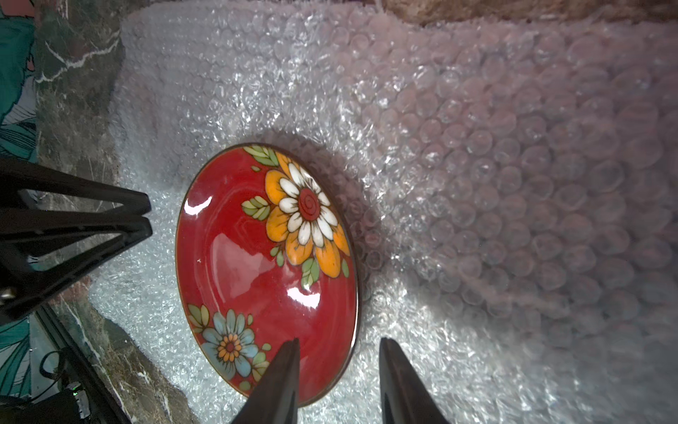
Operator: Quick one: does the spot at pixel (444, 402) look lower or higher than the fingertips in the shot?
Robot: lower
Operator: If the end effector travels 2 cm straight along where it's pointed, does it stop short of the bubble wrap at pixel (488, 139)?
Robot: yes
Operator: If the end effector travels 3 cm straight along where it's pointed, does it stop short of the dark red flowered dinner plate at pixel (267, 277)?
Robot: yes
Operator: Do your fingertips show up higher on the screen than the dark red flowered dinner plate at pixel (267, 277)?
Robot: no
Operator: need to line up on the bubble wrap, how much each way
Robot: right: 6.8 cm, up: 7.0 cm
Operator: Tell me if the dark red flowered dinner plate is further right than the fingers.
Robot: no
